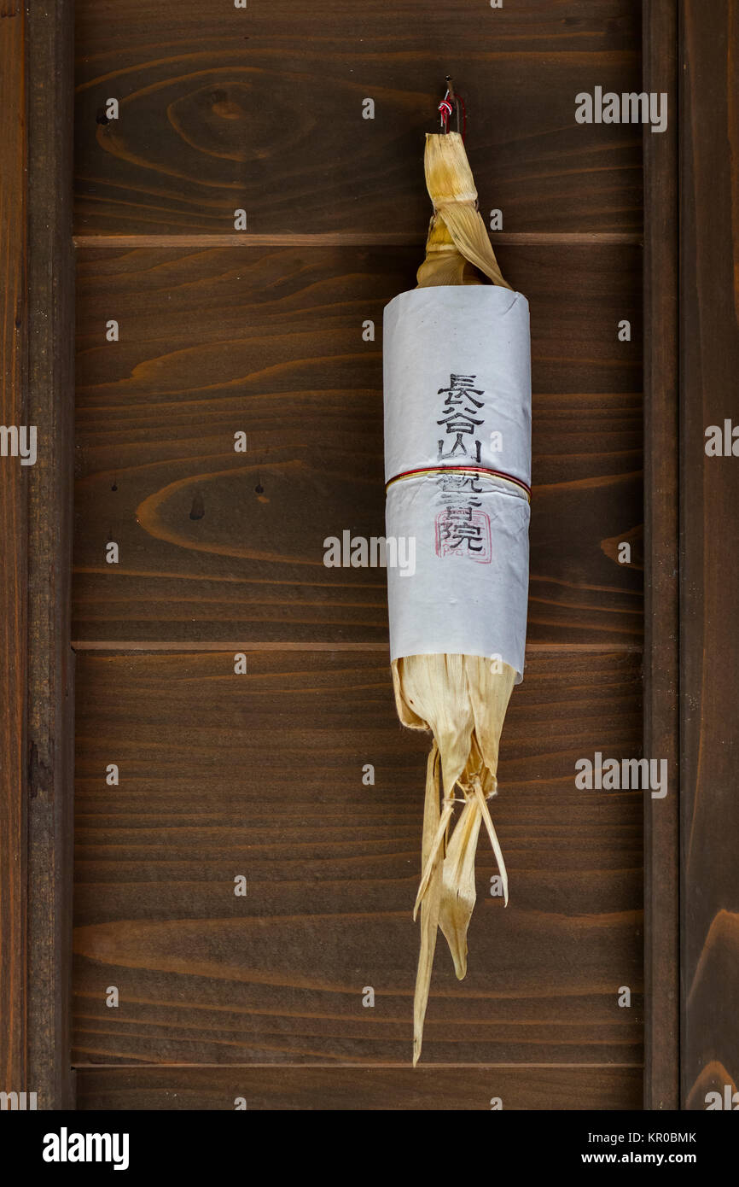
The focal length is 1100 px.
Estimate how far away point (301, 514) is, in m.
0.491
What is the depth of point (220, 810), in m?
0.491
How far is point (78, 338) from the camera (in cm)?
49.8
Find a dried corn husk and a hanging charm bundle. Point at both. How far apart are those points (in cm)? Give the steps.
Dried corn husk: pixel (450, 681), depth ~ 44.6 cm
Hanging charm bundle: pixel (455, 531), depth ~ 44.1 cm
Difference across the image ~ 6.0 cm
Depth difference = 44.6 - 44.1 = 0.5 cm
Distance = sqrt(difference across the image**2 + depth difference**2) = sqrt(6.0**2 + 0.5**2) = 6.0 cm
